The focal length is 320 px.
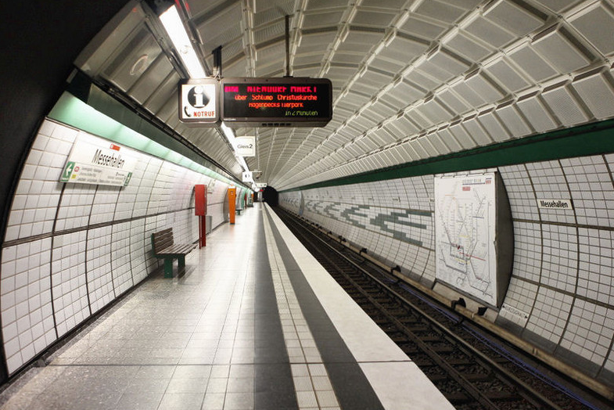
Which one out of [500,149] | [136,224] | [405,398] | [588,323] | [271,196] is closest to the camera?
[405,398]

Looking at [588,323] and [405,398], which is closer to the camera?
[405,398]

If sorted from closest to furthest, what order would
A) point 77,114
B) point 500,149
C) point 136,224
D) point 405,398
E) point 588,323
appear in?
point 405,398, point 77,114, point 588,323, point 500,149, point 136,224

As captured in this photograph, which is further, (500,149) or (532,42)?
(500,149)

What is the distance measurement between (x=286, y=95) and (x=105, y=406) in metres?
3.84

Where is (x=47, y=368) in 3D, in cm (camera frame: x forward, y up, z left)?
(350, -172, 271)

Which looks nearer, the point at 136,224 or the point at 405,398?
the point at 405,398

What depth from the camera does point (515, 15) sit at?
3.44 metres

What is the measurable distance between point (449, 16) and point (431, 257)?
594cm

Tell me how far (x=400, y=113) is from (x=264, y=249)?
6665 mm

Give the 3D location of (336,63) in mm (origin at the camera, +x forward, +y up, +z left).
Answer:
(6281, 2767, -596)

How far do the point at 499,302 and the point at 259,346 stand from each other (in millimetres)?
4274

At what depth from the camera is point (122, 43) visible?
347cm

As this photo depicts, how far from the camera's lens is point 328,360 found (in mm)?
3660

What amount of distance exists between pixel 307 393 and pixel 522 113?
14.8ft

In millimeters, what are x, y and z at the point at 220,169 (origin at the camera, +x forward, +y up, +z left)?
(14418, 1582, 3773)

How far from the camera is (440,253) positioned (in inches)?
297

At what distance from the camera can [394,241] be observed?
35.8 feet

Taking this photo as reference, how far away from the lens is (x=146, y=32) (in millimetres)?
3622

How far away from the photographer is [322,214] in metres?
23.9

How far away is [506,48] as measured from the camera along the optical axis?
395 cm

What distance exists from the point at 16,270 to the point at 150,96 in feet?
9.57

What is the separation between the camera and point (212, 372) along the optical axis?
345cm
